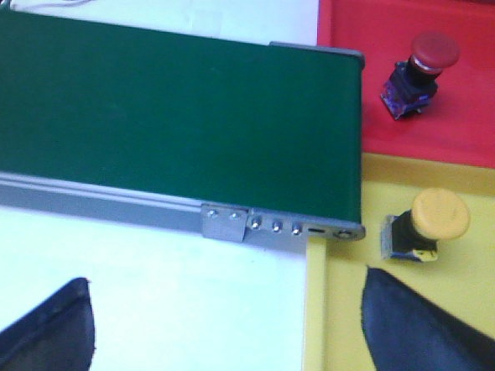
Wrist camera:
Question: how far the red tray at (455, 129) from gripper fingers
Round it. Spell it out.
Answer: thirty-seven centimetres

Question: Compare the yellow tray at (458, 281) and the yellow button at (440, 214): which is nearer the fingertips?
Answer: the yellow button

